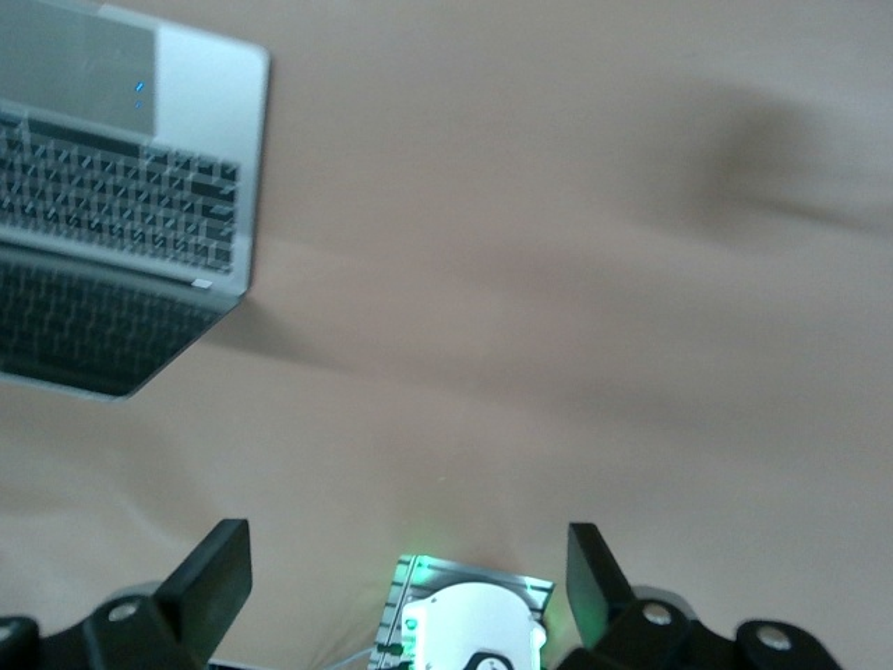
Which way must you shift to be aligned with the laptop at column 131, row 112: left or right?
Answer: left
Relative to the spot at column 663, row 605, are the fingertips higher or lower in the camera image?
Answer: higher
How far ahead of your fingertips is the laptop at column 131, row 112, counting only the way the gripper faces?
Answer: 30.1 centimeters
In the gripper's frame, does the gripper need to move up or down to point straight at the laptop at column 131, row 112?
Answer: up
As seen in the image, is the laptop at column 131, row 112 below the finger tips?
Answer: no
